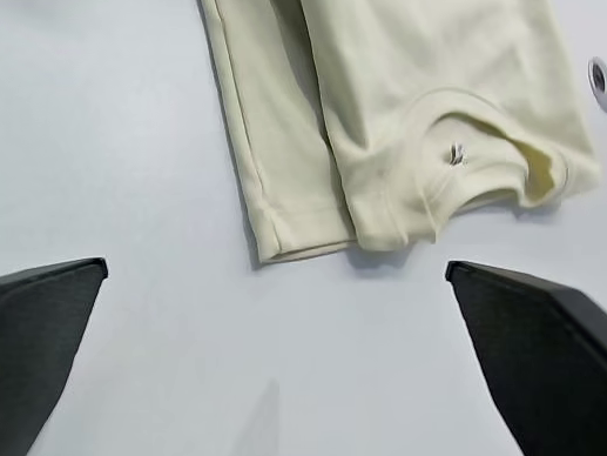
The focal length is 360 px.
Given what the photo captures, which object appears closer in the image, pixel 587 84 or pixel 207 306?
pixel 207 306

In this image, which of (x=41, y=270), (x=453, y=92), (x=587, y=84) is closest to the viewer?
(x=41, y=270)

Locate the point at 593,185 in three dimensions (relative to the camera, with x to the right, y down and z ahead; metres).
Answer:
(0.232, -0.034, 0.304)

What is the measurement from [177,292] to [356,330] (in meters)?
0.10

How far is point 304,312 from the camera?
177 mm

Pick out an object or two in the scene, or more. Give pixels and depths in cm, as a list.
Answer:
- folded T-shirt (399, 98): 21.2 cm

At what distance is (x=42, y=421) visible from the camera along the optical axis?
2.79 inches

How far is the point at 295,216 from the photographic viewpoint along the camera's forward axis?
0.18 metres

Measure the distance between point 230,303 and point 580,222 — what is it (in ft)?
1.03

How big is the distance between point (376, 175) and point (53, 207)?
0.15 metres

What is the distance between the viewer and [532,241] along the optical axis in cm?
27.8

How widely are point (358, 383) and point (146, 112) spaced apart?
0.17 metres

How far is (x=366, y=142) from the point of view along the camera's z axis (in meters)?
0.19

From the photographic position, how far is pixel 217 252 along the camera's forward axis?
0.527 ft

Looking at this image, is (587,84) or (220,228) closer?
(220,228)

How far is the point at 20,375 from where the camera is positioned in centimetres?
6.4

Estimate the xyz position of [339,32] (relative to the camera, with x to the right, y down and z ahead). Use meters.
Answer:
(0.018, -0.099, 0.189)

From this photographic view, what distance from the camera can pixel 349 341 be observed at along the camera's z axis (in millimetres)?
185
